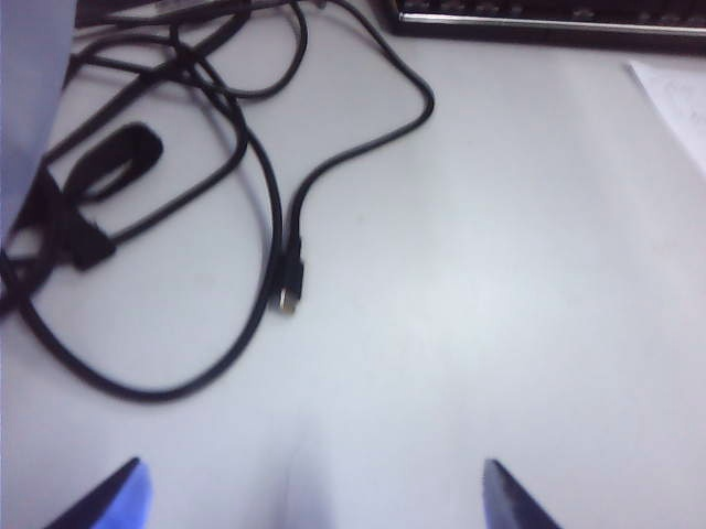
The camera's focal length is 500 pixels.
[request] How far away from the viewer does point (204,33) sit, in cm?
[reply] 27.3
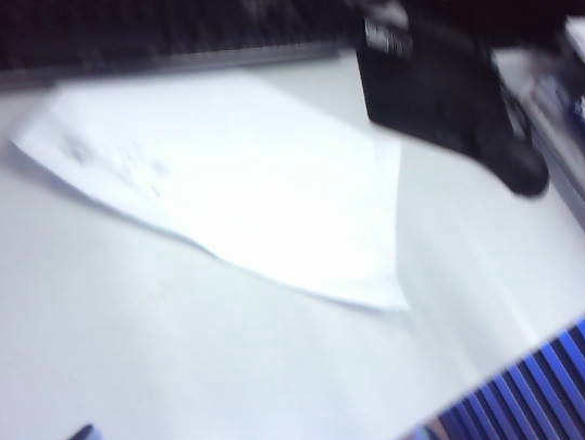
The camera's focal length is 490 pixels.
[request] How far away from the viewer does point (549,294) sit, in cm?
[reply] 51.1
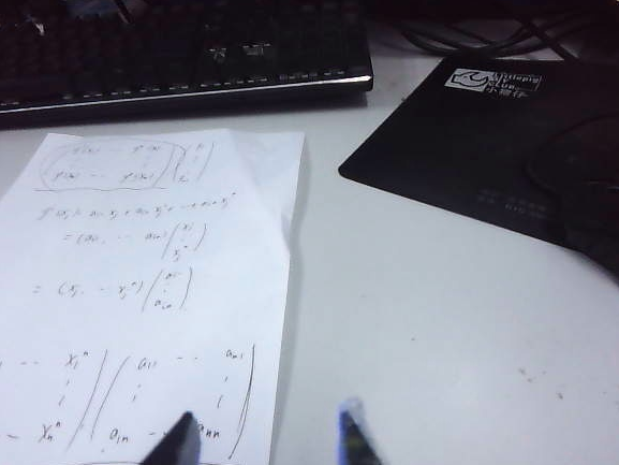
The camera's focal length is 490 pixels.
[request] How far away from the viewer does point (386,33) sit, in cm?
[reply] 51.5
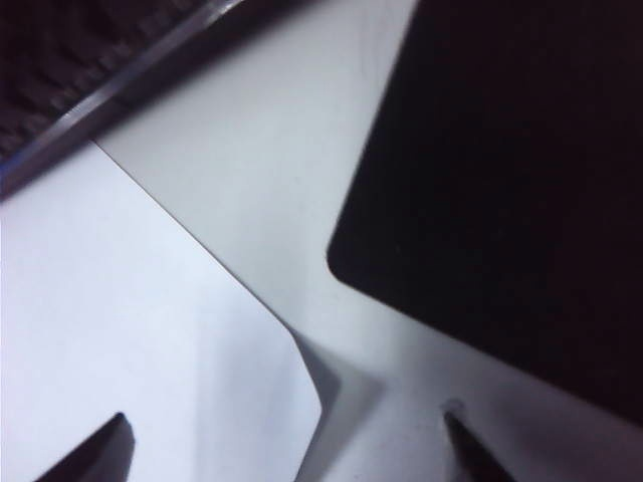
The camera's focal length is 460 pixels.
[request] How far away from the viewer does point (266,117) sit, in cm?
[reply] 16.3
